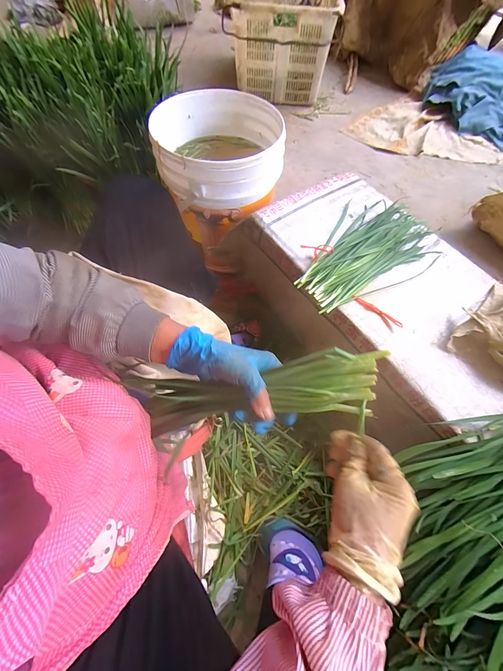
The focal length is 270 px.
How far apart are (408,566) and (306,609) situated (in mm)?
249

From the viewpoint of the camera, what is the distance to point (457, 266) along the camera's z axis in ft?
1.823

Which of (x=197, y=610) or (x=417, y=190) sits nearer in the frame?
(x=197, y=610)

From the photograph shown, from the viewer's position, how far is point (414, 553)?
1.267 feet

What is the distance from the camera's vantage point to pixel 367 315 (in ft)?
1.660

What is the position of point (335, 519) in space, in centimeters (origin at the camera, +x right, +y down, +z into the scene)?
(7.5, 15.4, 25.5)

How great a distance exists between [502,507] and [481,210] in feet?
3.155

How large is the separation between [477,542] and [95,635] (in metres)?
0.424

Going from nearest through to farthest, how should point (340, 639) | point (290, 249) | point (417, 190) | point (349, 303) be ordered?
1. point (340, 639)
2. point (349, 303)
3. point (290, 249)
4. point (417, 190)

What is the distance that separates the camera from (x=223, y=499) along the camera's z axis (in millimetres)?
590

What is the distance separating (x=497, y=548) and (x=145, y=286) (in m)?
0.553

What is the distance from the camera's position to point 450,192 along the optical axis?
3.297 feet

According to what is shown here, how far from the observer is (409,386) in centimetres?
46.1

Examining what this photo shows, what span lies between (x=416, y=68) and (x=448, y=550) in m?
1.999

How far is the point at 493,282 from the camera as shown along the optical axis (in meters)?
0.532

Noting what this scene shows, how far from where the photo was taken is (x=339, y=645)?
205 mm

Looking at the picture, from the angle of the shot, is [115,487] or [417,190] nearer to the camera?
[115,487]

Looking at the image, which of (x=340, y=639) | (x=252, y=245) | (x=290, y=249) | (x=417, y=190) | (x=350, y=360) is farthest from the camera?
(x=417, y=190)

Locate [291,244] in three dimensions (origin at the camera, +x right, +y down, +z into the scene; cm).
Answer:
(9.2, -20.5, 56.6)

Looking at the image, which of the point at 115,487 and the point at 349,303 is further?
the point at 349,303

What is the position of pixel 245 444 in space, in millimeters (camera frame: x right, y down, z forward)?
(-7, 224, 625)

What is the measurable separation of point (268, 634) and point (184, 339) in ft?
0.841

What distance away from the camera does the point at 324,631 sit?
211 mm
